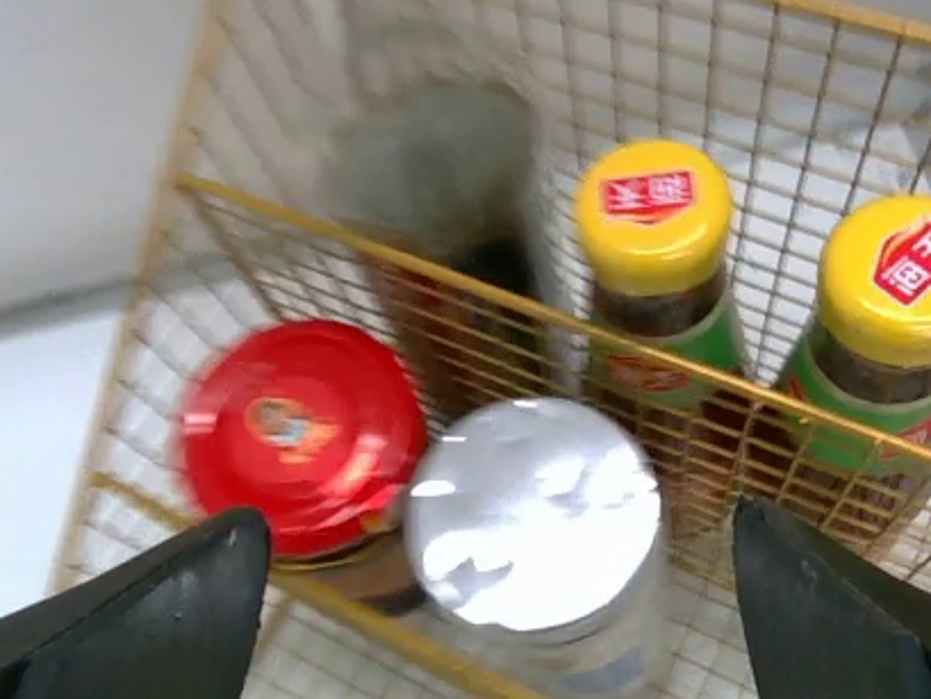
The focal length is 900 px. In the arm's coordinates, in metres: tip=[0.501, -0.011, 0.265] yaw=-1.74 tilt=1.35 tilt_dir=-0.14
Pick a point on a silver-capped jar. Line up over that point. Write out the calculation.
Silver-capped jar: at (531, 513)
Where the gripper would land: (542, 600)
Error right in the picture ≈ -0.001 m
Error up in the picture ≈ 0.019 m
Picture right, in the arm's axes = (cos(yaw), sin(yaw)) = (cos(-1.74), sin(-1.74)) = (-0.168, -0.986)
Picture up, in the arm's axes = (-sin(yaw), cos(yaw)) = (0.986, -0.168)
Move = error right × picture right + error up × picture up = -0.001 × (-0.168, -0.986) + 0.019 × (0.986, -0.168) = (0.019, -0.002) m
Target = tip + move = (0.501, -0.011) + (0.019, -0.002) = (0.520, -0.013) m
Length of the move = √(0.019² + (-0.002)²) = 0.019 m
Lined up to begin with (within 0.02 m)? 0.019 < 0.02, so yes
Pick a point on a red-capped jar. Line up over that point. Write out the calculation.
Red-capped jar: at (301, 440)
Where the gripper would land: (542, 600)
Error right in the picture ≈ -0.063 m
Error up in the picture ≈ 0.047 m
Picture right, in the arm's axes = (cos(yaw), sin(yaw)) = (cos(-1.74), sin(-1.74)) = (-0.168, -0.986)
Picture up, in the arm's axes = (-sin(yaw), cos(yaw)) = (0.986, -0.168)
Move = error right × picture right + error up × picture up = -0.063 × (-0.168, -0.986) + 0.047 × (0.986, -0.168) = (0.057, 0.054) m
Target = tip + move = (0.501, -0.011) + (0.057, 0.054) = (0.558, 0.043) m
Length of the move = √(0.057² + 0.054²) = 0.079 m
Lined up to begin with (within 0.02 m)? 0.079 ≥ 0.02, so no
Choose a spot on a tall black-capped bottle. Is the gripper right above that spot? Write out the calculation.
Tall black-capped bottle: at (447, 169)
Where the gripper would land: (542, 600)
Error right in the picture ≈ -0.016 m
Error up in the picture ≈ 0.096 m
Picture right, in the arm's axes = (cos(yaw), sin(yaw)) = (cos(-1.74), sin(-1.74)) = (-0.168, -0.986)
Picture up, in the arm's axes = (-sin(yaw), cos(yaw)) = (0.986, -0.168)
Move = error right × picture right + error up × picture up = -0.016 × (-0.168, -0.986) + 0.096 × (0.986, -0.168) = (0.097, 0.000) m
Target = tip + move = (0.501, -0.011) + (0.097, 0.000) = (0.598, -0.011) m
Length of the move = √(0.097² + 0.000²) = 0.097 m
Lined up (within 0.02 m)? 0.097 ≥ 0.02, so no
